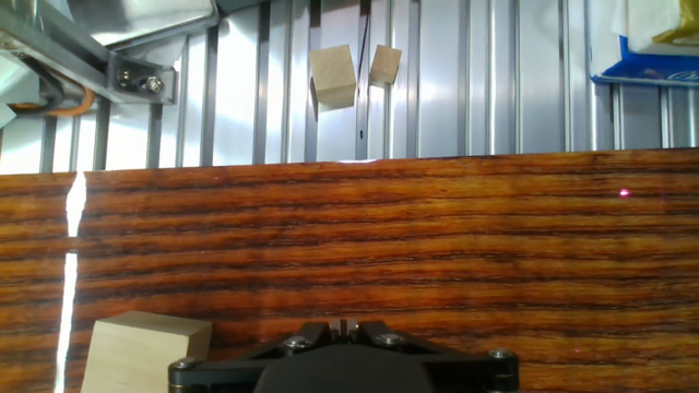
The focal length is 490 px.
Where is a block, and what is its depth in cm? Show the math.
Position in the image: (387, 56)
Endpoints: (381, 81), (389, 49)
Size in pixels = sqrt((389 - 381)**2 + (81 - 49)**2) = 33 px
Actual size ~ 2.5 cm
Depth = focal length * actual size / size in pixels = 490 * 2.5 / 33 = 37.1 cm
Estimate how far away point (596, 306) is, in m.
0.38
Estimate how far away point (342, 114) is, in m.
0.39
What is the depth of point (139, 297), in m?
0.37
